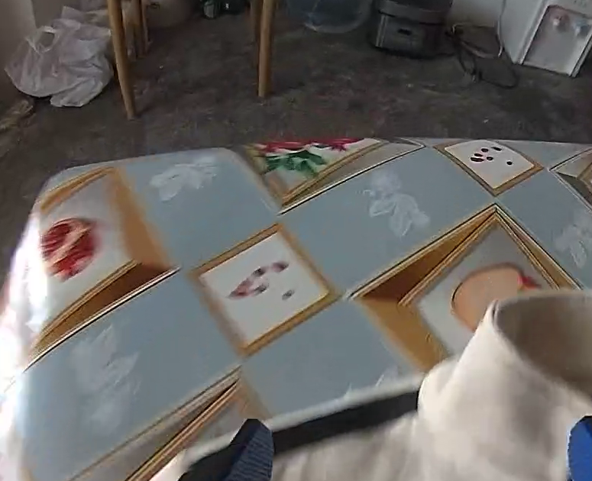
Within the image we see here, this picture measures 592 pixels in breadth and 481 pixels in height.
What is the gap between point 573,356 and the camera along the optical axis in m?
0.21

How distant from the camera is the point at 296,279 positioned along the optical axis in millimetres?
279

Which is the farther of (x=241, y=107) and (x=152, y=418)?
(x=241, y=107)

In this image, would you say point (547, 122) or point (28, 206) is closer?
point (28, 206)

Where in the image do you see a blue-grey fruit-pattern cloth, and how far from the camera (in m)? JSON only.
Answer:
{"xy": [236, 285], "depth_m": 0.276}

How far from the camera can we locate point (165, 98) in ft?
3.90

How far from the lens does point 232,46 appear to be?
1.36 m

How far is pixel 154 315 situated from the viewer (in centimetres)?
26.3

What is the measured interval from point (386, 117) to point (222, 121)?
1.353 feet

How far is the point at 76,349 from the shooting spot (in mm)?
249

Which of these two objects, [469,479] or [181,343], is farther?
[181,343]

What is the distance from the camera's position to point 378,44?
1343 millimetres

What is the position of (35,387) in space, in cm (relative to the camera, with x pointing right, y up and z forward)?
(-15.7, -7.5, 23.4)

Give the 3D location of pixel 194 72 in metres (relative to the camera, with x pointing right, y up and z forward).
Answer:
(-0.310, 0.478, 1.269)

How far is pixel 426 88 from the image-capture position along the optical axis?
1264 millimetres

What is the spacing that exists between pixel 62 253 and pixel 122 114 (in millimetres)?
973

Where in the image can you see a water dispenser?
[574, 10]

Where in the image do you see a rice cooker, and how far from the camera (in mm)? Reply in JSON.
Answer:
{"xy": [411, 15], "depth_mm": 1237}

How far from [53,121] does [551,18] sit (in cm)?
155.1

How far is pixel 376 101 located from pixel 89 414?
112.9cm
